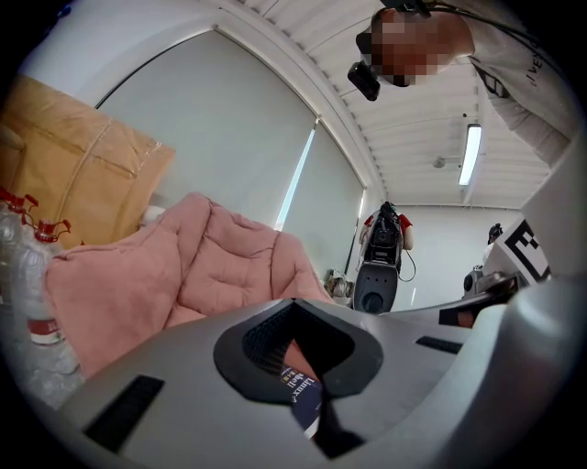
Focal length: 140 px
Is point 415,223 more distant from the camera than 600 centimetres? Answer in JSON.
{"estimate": false}
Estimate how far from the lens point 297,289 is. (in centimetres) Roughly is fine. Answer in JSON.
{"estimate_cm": 49}
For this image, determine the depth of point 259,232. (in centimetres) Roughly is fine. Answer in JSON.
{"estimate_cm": 68}
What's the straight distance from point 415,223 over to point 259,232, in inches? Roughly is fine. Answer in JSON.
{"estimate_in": 140}
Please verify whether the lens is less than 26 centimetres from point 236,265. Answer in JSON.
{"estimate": false}
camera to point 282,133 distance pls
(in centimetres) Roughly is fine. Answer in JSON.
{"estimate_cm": 117}
